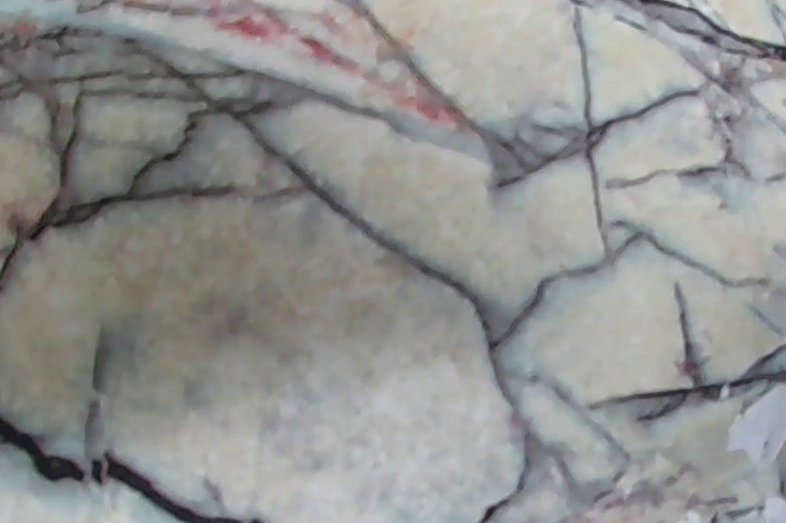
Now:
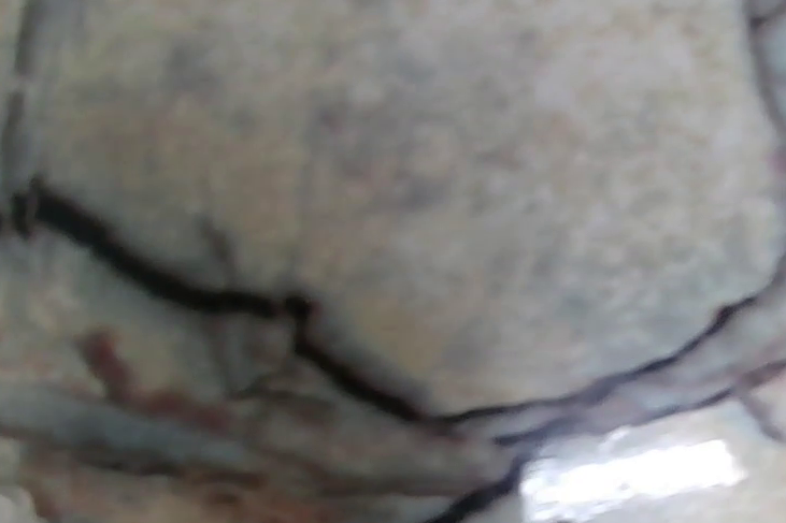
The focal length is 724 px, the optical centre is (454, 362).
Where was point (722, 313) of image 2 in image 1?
[488, 510]
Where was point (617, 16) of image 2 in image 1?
[414, 357]
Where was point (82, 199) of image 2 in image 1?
[136, 465]
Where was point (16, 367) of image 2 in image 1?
out of view
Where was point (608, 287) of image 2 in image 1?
[420, 503]
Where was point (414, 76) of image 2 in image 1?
[312, 400]
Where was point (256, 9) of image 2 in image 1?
[229, 364]
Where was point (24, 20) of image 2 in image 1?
[96, 357]
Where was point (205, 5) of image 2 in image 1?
[202, 361]
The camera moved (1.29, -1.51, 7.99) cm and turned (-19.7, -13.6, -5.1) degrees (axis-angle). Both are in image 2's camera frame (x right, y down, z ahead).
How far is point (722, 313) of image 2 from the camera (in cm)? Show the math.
In image 1: (488, 510)
Lens distortion: too large to triangulate
Estimated depth ≈ 9.9 cm
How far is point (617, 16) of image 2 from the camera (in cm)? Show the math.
In image 1: (414, 357)
Lens distortion: too large to triangulate
Estimated depth ≈ 8.2 cm
